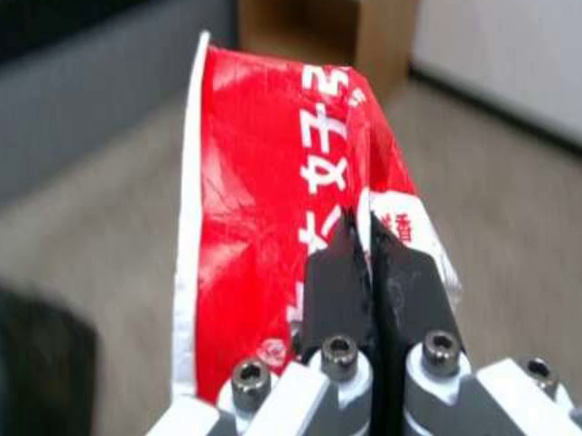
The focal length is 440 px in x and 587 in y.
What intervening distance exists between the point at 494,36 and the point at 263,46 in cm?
65.1

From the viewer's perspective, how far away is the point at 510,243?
0.992 meters

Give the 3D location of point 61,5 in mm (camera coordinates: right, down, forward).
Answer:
(-458, -319, 928)

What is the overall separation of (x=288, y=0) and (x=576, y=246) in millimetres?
954

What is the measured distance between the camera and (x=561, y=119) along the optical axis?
111.2cm

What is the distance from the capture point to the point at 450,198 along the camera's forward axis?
1088 millimetres

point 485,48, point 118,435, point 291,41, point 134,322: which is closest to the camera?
point 118,435

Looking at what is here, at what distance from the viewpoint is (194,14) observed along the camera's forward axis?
3.868 feet

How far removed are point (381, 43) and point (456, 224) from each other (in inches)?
15.93

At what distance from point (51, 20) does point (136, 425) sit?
63.1 cm

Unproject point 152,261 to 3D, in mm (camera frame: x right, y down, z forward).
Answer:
(-283, 68, 922)

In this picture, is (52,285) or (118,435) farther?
(52,285)

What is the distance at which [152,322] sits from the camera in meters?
0.825

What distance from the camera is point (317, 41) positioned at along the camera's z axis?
4.645ft

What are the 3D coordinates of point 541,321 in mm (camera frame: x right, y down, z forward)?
(513, 159, 852)

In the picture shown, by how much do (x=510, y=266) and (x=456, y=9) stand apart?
1.874 ft

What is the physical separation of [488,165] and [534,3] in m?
0.320

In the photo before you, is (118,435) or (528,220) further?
(528,220)

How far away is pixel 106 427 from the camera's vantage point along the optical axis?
69.7cm

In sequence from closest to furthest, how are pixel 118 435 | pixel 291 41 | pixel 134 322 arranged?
1. pixel 118 435
2. pixel 134 322
3. pixel 291 41

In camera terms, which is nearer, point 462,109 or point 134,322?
point 134,322

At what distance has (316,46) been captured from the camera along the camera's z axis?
139.6 cm

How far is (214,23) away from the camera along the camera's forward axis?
4.049 feet
